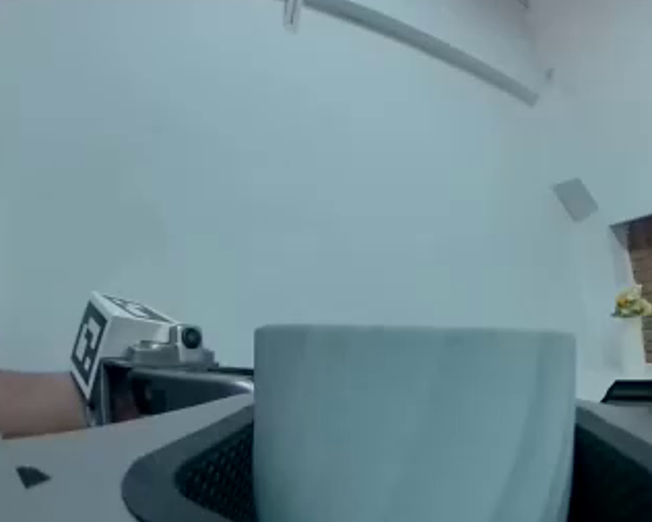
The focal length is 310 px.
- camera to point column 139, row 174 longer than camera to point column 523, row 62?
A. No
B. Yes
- A
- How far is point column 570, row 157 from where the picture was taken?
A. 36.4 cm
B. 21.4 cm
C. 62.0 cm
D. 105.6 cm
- D
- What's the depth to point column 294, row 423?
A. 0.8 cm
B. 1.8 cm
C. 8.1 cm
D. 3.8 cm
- C
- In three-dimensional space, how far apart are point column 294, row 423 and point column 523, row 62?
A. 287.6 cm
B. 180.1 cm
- B
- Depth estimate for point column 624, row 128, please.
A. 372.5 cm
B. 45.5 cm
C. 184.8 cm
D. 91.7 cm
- D
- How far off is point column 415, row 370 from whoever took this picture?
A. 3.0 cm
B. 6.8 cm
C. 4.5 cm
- B
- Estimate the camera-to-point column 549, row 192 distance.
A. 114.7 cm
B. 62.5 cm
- A
